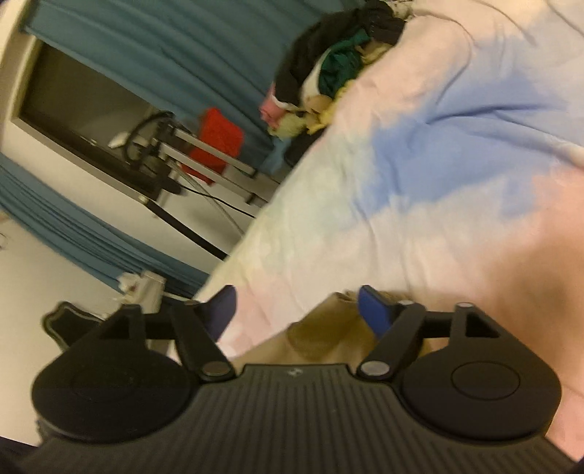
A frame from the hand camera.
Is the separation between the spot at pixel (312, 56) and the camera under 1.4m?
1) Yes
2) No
1
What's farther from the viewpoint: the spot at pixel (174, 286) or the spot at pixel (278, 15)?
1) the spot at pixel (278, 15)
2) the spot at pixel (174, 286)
2
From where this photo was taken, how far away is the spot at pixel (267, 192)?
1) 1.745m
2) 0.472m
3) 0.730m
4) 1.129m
4
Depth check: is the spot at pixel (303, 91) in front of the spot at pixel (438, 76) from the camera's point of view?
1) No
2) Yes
1
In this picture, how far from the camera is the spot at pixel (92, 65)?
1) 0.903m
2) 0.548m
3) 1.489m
1
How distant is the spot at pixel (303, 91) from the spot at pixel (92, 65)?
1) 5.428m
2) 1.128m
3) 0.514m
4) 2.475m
2
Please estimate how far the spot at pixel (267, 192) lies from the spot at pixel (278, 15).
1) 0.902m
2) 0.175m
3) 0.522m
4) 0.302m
1
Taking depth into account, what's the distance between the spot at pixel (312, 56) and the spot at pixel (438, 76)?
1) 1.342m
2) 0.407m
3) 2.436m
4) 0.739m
4
